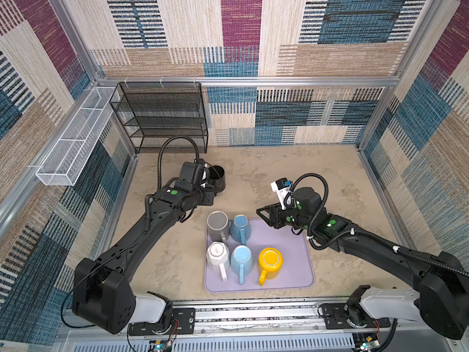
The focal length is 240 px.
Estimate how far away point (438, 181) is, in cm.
79.3
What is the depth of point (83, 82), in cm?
89.7
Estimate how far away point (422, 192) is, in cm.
86.8
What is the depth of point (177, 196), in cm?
57.5
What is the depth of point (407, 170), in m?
0.943
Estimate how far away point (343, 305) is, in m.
0.768
